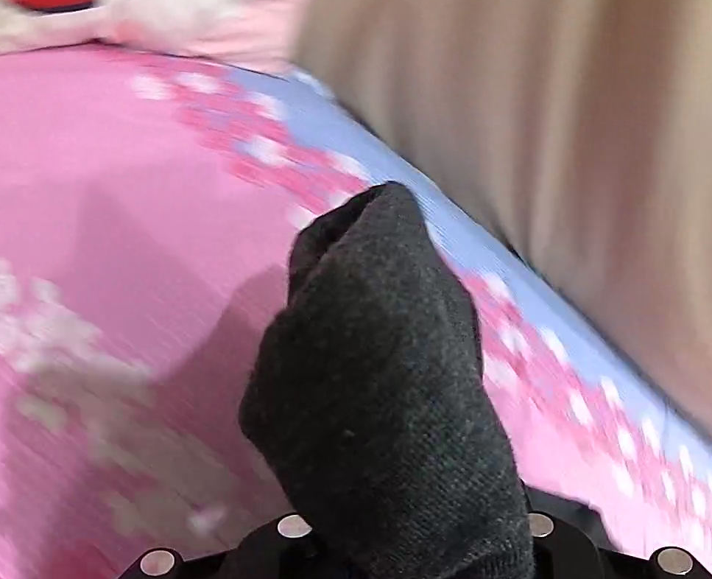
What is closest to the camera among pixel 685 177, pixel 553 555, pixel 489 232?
pixel 553 555

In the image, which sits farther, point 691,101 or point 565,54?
point 565,54

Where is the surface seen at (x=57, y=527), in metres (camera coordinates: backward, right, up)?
(-0.140, -0.129, -0.093)

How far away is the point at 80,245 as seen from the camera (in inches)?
8.98

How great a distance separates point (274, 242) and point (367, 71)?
27.5cm

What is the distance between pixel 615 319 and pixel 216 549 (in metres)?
0.496

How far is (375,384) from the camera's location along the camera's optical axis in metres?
0.068

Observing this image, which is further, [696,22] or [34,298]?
[696,22]

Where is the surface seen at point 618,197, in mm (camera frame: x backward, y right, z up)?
(-388, 254, 96)

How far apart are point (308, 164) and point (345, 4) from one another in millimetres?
208

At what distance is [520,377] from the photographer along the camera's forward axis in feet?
1.256

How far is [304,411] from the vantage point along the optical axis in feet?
0.236

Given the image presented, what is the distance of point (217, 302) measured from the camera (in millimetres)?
261

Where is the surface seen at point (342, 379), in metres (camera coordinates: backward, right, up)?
(-0.069, -0.002, -0.014)

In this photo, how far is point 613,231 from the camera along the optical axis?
0.416 metres

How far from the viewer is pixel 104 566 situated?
5.57 inches

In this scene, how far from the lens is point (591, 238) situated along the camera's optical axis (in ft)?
1.452

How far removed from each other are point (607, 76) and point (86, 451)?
45.8 centimetres

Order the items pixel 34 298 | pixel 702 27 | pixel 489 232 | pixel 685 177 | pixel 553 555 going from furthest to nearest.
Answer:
pixel 489 232 → pixel 685 177 → pixel 702 27 → pixel 34 298 → pixel 553 555

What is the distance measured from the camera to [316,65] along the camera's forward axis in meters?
0.506

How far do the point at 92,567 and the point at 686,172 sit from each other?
0.499 metres

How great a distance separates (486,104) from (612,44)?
0.481 ft

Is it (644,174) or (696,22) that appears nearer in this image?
(696,22)
